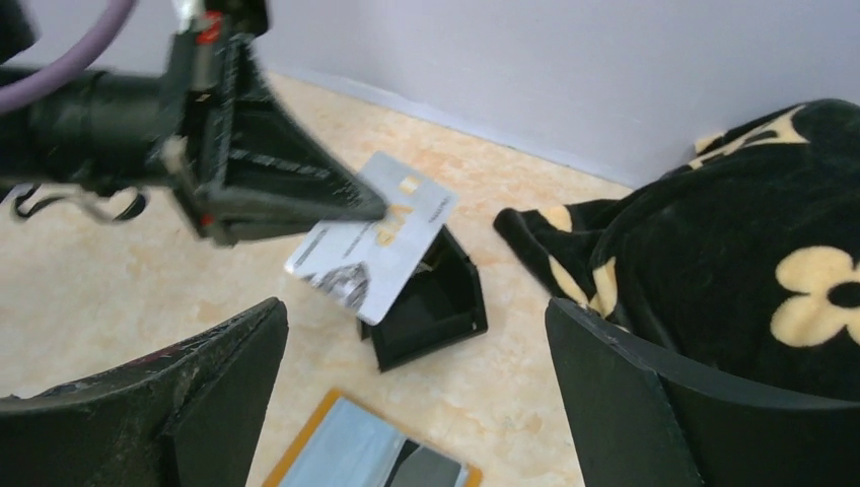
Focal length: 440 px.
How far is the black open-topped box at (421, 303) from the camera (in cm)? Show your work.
Real span: about 14.2 cm
Endpoints: (362, 339), (477, 271)
Span in pixels = sqrt((477 - 362)^2 + (339 - 271)^2) = 134 px
Depth = focal length * real span / span in pixels = 440 * 14.2 / 134 = 46.6 cm
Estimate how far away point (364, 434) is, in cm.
38.9
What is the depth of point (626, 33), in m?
0.575
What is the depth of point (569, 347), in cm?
12.8
